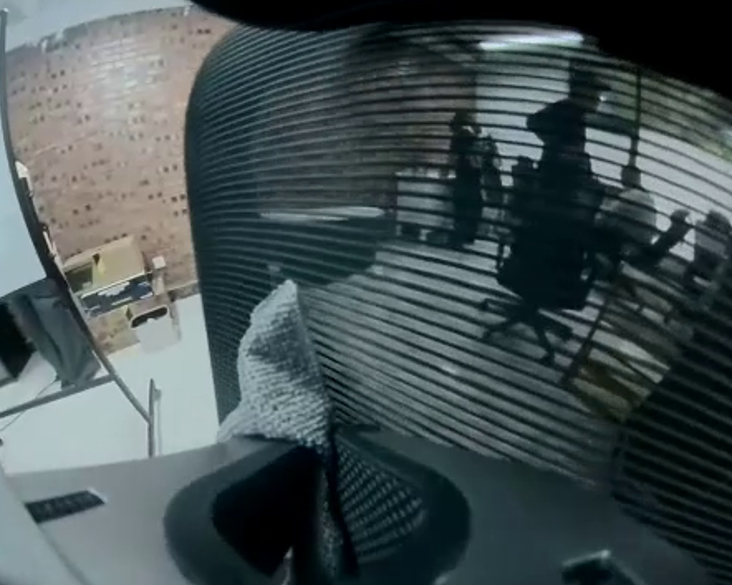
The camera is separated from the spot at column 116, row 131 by 1.055 metres.
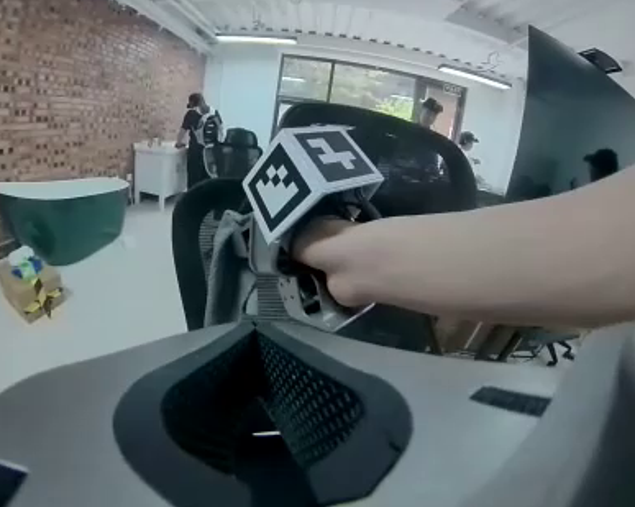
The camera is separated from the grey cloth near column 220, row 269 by 0.279 metres.
